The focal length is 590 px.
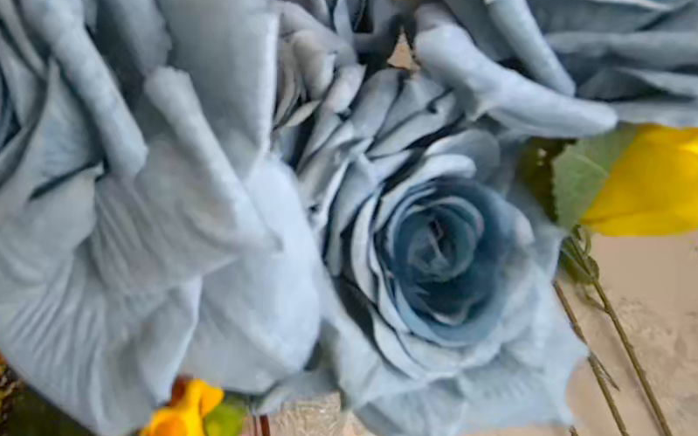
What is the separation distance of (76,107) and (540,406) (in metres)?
0.122

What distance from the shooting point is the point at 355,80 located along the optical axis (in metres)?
0.126

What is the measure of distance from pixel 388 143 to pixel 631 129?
0.151ft

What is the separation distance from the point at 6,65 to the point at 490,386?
11.9 centimetres

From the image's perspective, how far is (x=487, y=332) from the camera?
13.5 cm

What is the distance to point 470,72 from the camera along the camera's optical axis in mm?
119

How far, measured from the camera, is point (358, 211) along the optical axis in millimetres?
123

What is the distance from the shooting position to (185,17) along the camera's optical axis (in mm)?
77

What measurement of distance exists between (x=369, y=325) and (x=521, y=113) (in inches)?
1.92

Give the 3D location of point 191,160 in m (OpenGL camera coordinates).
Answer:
(-0.021, 0.007, -0.075)

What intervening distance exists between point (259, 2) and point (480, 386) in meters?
0.100

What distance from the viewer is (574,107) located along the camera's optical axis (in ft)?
0.408

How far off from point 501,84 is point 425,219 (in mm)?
29

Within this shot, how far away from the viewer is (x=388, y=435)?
5.70 inches

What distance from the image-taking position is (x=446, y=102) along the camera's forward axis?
126 mm

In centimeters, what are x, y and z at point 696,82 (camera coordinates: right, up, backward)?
(5.9, 2.4, -12.7)

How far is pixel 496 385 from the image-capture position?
14.6 centimetres

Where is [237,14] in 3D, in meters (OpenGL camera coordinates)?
(-0.015, 0.025, -0.075)
